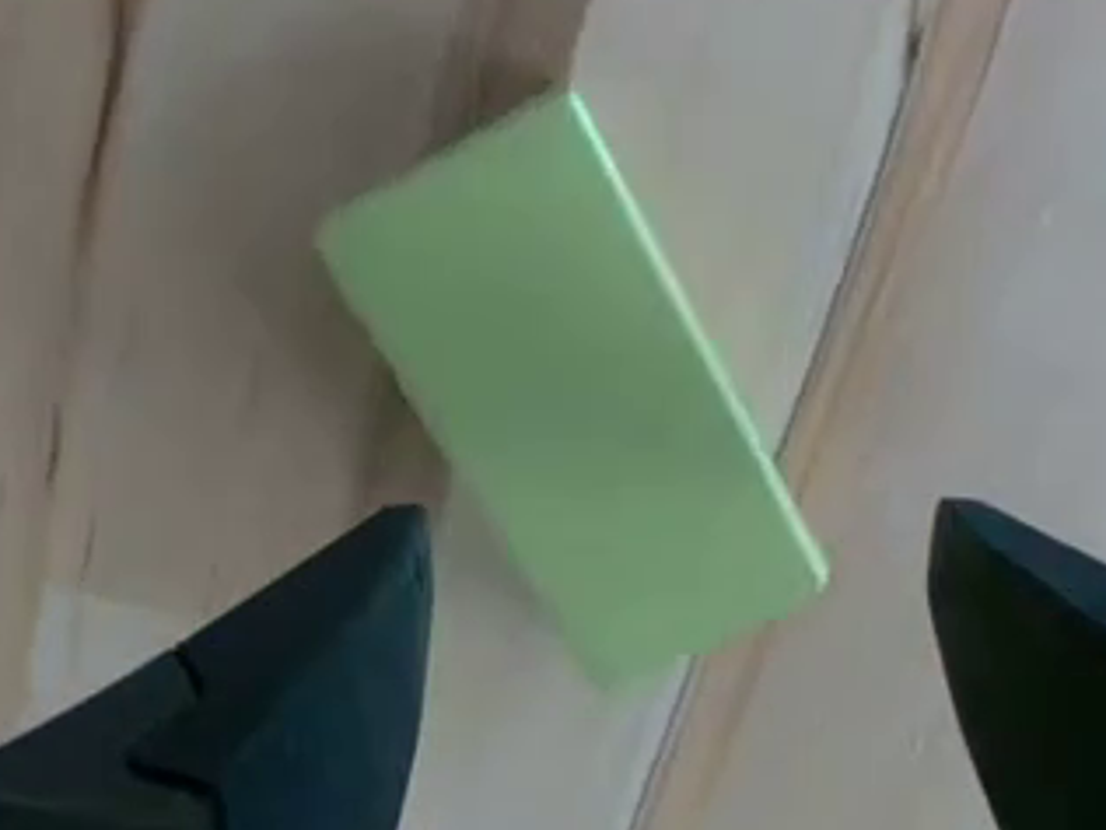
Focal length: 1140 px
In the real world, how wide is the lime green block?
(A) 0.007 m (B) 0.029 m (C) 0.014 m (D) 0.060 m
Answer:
B
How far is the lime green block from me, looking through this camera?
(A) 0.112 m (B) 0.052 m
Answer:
A
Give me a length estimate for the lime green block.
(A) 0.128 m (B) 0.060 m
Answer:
B
